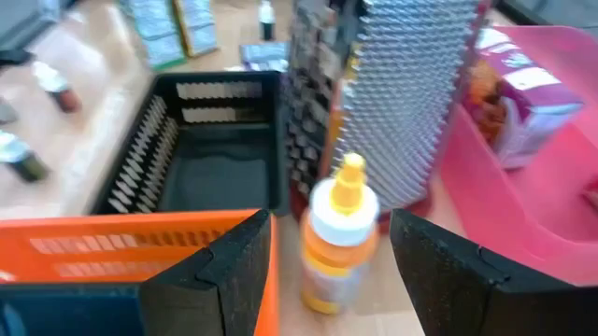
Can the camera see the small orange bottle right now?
yes
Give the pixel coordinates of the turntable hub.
turntable hub not visible
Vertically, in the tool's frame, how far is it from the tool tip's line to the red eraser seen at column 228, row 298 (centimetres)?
not found
